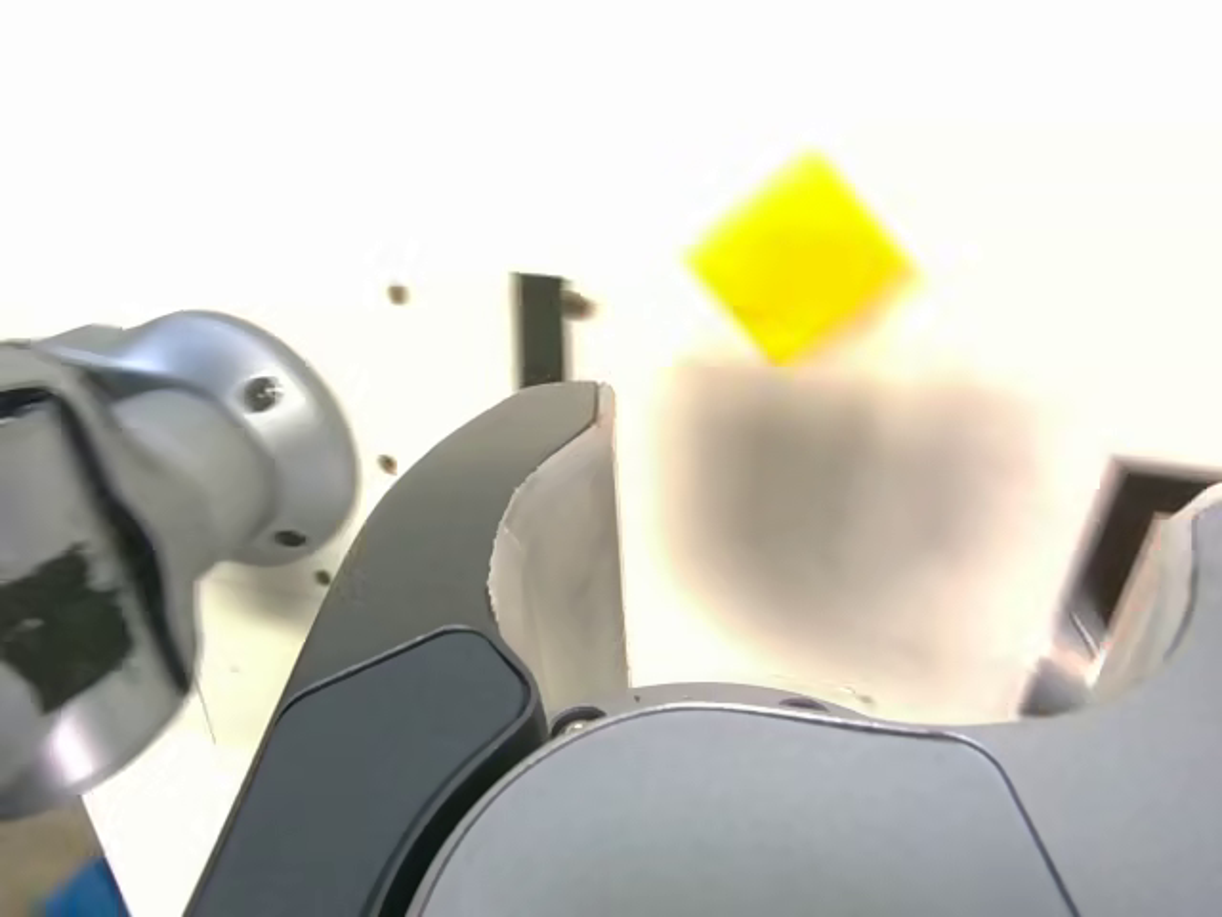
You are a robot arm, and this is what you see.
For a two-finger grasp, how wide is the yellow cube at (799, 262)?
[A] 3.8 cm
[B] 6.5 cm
[A]
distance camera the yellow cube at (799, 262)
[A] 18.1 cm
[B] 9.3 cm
[A]
